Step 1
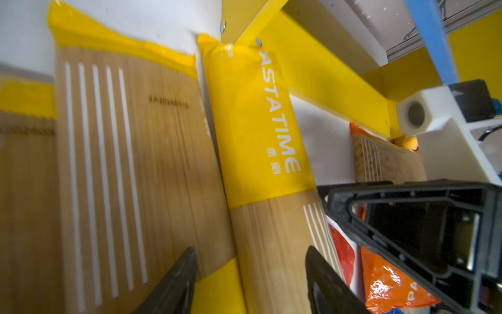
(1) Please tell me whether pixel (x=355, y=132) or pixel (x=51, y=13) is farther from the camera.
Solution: pixel (x=355, y=132)
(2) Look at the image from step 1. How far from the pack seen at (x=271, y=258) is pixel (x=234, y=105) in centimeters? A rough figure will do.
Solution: 11 centimetres
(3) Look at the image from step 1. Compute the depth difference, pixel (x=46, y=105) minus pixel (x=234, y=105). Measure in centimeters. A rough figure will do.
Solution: -6 centimetres
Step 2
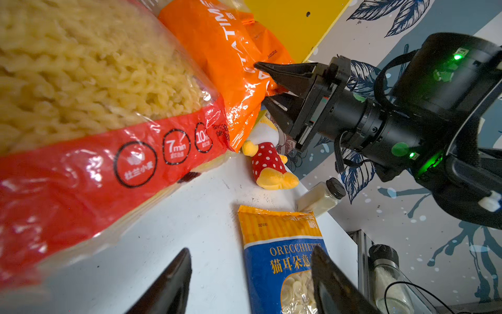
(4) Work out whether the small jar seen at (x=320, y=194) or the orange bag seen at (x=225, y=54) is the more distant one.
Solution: the small jar
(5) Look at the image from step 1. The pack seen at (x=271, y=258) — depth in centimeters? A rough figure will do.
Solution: 12 centimetres
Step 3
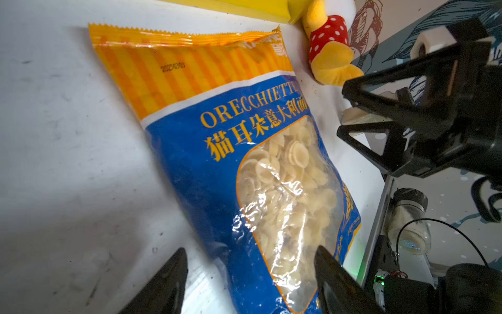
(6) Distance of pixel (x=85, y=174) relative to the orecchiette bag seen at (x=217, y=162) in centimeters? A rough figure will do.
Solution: 7 centimetres
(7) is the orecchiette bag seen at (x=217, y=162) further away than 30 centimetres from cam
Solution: no
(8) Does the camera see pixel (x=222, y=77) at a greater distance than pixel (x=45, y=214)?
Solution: yes
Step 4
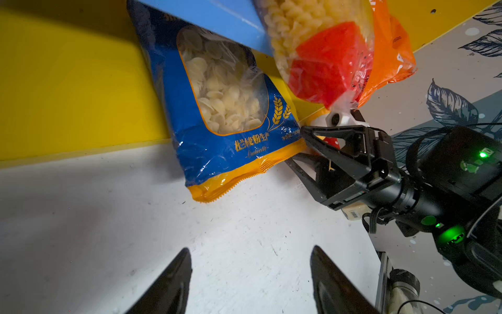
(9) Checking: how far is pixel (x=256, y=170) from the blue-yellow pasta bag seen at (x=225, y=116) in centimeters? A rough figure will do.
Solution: 5 centimetres
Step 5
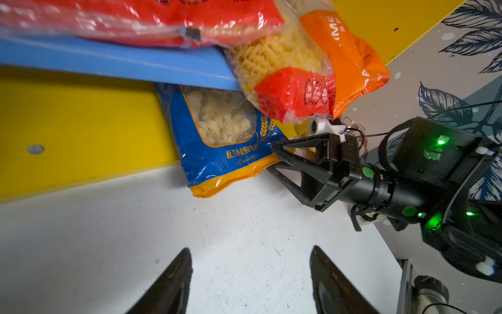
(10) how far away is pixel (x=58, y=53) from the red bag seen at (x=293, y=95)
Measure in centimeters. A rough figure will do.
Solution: 13 centimetres
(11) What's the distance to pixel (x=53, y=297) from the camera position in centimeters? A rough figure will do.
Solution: 13 centimetres
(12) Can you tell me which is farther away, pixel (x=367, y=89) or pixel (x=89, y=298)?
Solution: pixel (x=367, y=89)
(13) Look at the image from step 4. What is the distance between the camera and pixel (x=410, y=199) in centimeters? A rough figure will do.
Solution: 21 centimetres
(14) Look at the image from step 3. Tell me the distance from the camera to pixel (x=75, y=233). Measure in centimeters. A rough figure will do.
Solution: 9 centimetres
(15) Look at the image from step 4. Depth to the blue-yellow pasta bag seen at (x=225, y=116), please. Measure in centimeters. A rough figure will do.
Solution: 15 centimetres
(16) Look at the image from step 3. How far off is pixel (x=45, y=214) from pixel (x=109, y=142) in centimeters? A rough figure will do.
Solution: 4 centimetres
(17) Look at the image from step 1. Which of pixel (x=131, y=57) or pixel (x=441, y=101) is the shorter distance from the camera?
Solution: pixel (x=131, y=57)
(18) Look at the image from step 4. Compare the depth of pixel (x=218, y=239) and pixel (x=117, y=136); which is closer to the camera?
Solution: pixel (x=117, y=136)
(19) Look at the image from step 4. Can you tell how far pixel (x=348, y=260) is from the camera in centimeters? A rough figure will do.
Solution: 37 centimetres
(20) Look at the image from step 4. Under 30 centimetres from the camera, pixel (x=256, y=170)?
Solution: yes
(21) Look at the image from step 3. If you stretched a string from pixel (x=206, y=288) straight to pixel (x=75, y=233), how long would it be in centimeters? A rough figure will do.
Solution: 9 centimetres
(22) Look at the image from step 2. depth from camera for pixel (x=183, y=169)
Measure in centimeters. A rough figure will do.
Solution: 11 centimetres
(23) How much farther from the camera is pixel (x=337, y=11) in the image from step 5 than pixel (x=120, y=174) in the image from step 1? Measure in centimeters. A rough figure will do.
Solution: 29 centimetres
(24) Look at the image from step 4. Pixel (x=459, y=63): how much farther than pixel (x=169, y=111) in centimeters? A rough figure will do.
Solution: 26 centimetres
